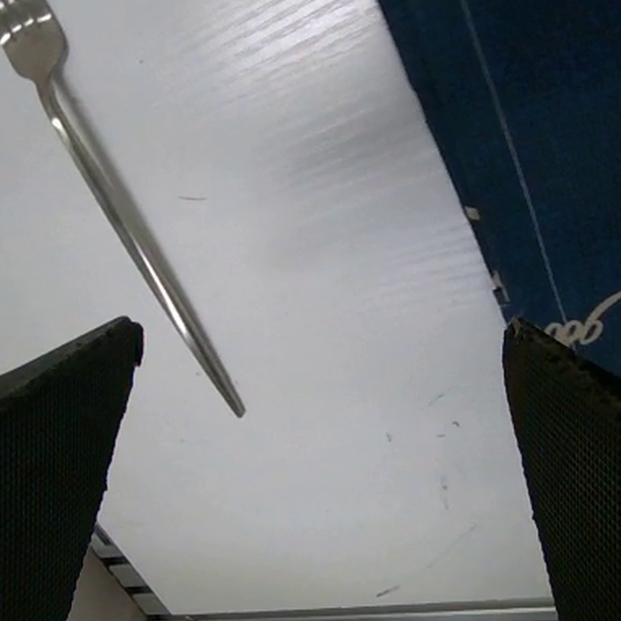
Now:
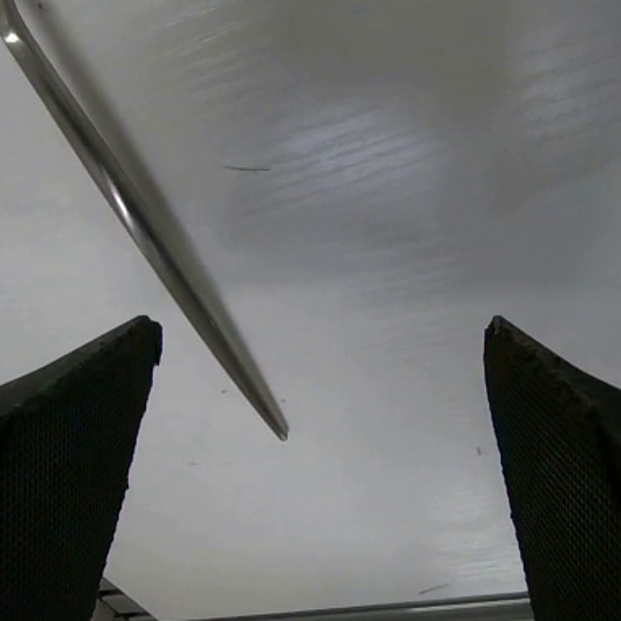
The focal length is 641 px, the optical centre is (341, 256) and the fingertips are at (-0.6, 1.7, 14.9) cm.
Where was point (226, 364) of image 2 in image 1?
[191, 347]
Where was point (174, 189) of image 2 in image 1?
[148, 211]
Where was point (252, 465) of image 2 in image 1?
[220, 443]
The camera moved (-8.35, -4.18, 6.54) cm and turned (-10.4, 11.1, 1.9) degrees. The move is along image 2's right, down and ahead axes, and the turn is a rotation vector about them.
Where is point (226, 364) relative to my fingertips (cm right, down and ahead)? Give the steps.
Same point in image 1: (191, 347)
Lens distortion: small
With the camera's turn undone = (191, 347) rotated by (10.4, -11.1, -1.9) degrees = (55, 239)
Parallax in x = 55 - 226 = -171 px
Pixels from centre = 55 - 341 = -286 px
Depth = (focal length * move right - pixels from centre * move ahead) / parallax = (641 * (-8.35) - (-286) * 6.54) / (-171) = (-5352.35 - (-1870.44)) / (-171) = -3481.91 / (-171) = 20.4 cm
Right of the camera = (x - centre x) * depth / focal length = (226 - 341) * 20.4 / 641 = -3.7 cm
Down from the camera = (y - centre y) * depth / focal length = (364 - 256) * 20.4 / 641 = 3.4 cm
Offset = (right, down, depth) - fingertips = (-3.7, 3.4, 20.4) - (-0.6, 1.7, 14.9) = (-3.1, 1.7, 5.5) cm
If I closed now, would that point be between the fingertips? no
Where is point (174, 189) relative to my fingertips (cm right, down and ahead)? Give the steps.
Same point in image 1: (148, 211)
Lens distortion: small
With the camera's turn undone = (148, 211) rotated by (10.4, -11.1, -1.9) degrees = (-10, 91)
Parallax in x = -10 - 174 = -184 px
Pixels from centre = -10 - 341 = -351 px
Depth = (focal length * move right - pixels from centre * move ahead) / parallax = (641 * (-8.35) - (-351) * 6.54) / (-184) = (-5352.35 - (-2295.54)) / (-184) = -3056.81 / (-184) = 16.6 cm
Right of the camera = (x - centre x) * depth / focal length = (174 - 341) * 16.6 / 641 = -4.3 cm
Down from the camera = (y - centre y) * depth / focal length = (189 - 256) * 16.6 / 641 = -1.7 cm
Offset = (right, down, depth) - fingertips = (-4.3, -1.7, 16.6) - (-0.6, 1.7, 14.9) = (-3.7, -3.4, 1.7) cm
If I closed now, would that point be between the fingertips? no
